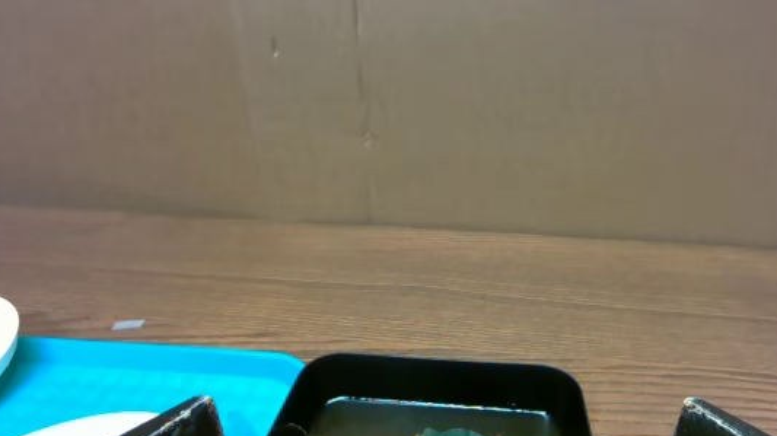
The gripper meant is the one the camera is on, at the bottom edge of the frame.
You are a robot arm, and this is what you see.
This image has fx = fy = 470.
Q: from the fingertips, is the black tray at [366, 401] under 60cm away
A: Yep.
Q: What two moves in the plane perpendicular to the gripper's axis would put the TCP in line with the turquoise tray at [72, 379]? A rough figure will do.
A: 29cm left and 17cm down.
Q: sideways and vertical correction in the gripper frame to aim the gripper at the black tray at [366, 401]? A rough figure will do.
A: 6cm left and 17cm down.
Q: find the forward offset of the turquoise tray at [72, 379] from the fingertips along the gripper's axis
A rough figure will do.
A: 21cm.
